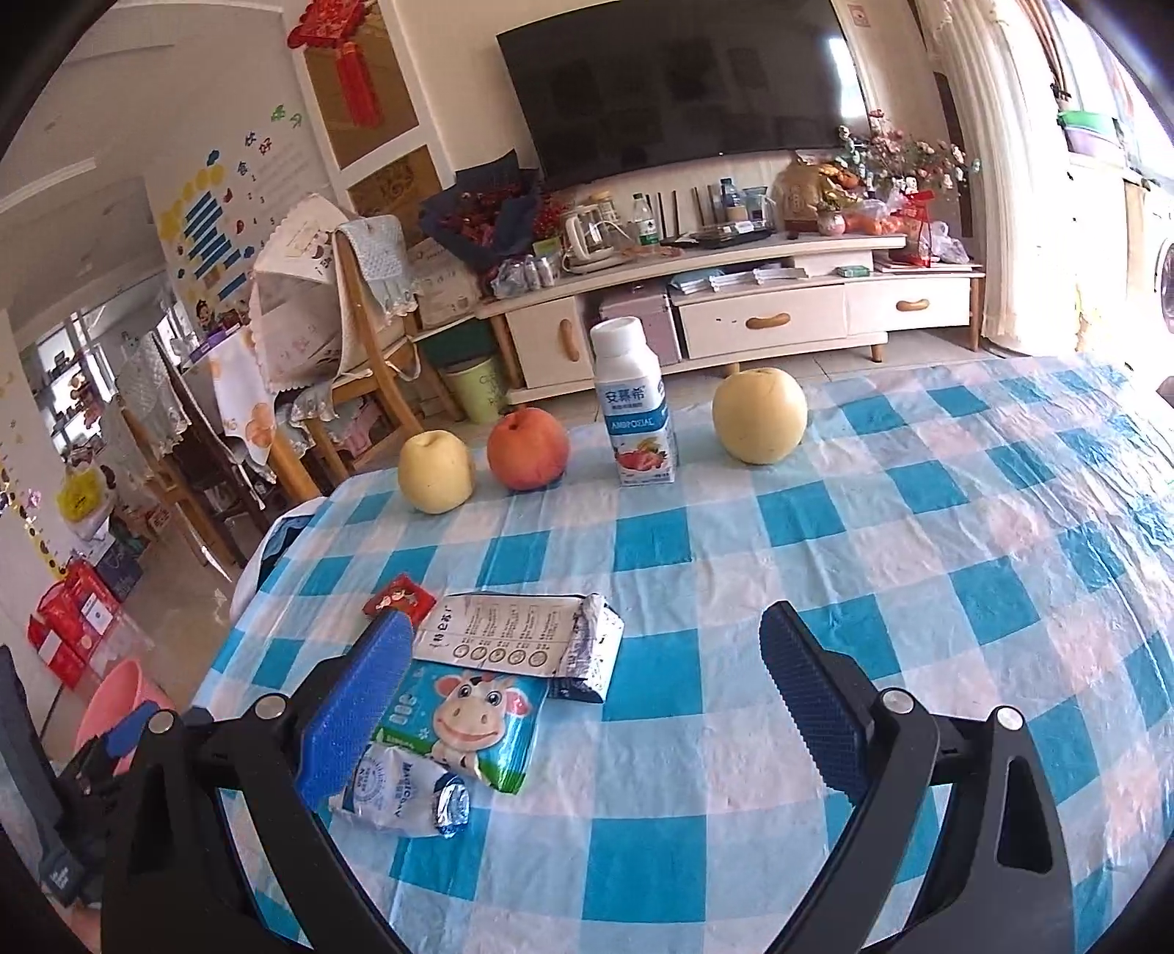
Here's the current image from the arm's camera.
Do you know how wide the red apple is?
a) 24.0 cm b) 4.3 cm c) 13.5 cm d) 7.6 cm
d
Quick one: depth of the cow packet at column 470, row 720?
a) 43.5 cm b) 21.7 cm
b
Which one is deeper in the image, the red apple or the small red packet at column 401, row 594?
a) the red apple b) the small red packet
a
